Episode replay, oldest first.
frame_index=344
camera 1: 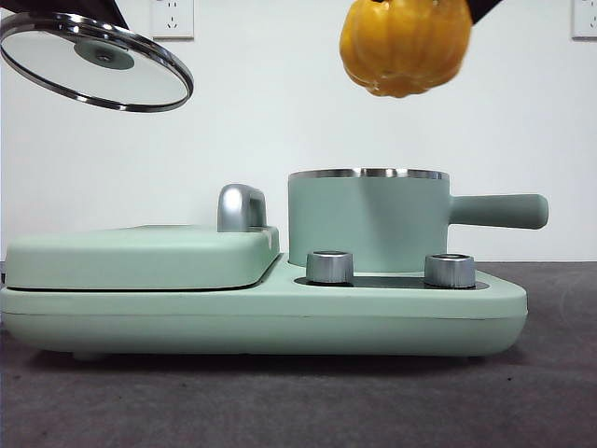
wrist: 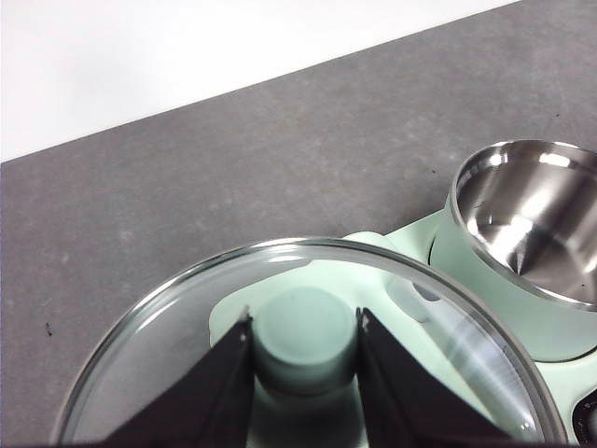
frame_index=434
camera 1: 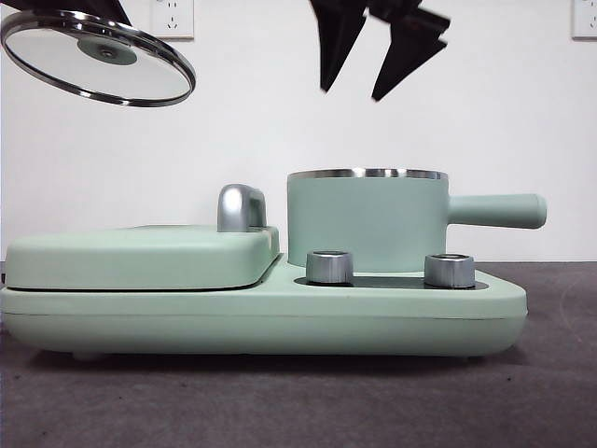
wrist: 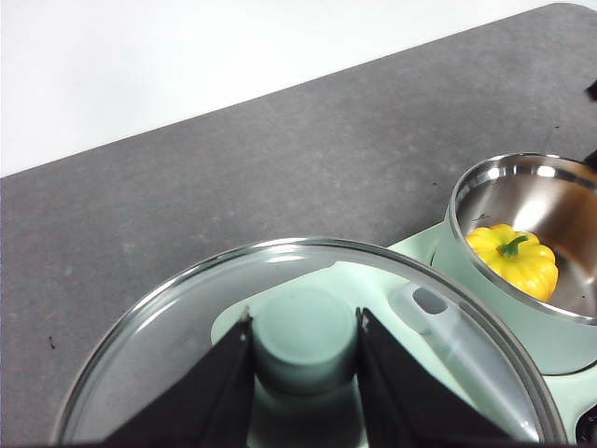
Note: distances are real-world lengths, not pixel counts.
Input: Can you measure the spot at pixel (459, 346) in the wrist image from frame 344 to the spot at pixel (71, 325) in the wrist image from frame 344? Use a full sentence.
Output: The direct distance between the spot at pixel (459, 346) in the wrist image from frame 344 and the spot at pixel (71, 325) in the wrist image from frame 344 works out to 15 inches.
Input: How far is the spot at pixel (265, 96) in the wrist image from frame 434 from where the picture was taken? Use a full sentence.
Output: The scene depth at the spot at pixel (265, 96) in the wrist image from frame 434 is 26 inches.
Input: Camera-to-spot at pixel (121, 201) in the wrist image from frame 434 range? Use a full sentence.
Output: The spot at pixel (121, 201) in the wrist image from frame 434 has a depth from the camera of 20 inches.
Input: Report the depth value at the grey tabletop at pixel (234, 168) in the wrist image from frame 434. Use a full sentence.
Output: The grey tabletop at pixel (234, 168) in the wrist image from frame 434 is at a depth of 22 inches.
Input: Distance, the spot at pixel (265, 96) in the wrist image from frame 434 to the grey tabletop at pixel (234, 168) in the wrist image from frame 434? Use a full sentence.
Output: In the real scene, the spot at pixel (265, 96) in the wrist image from frame 434 and the grey tabletop at pixel (234, 168) in the wrist image from frame 434 are separated by 7 inches, point to point.
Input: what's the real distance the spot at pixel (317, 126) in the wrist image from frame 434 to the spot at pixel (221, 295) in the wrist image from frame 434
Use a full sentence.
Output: The spot at pixel (221, 295) in the wrist image from frame 434 lies at a distance from the spot at pixel (317, 126) in the wrist image from frame 434 of about 19 inches.
